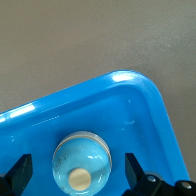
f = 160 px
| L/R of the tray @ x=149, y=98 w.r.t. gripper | Right. |
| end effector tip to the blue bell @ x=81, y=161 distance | 1.9 cm. |
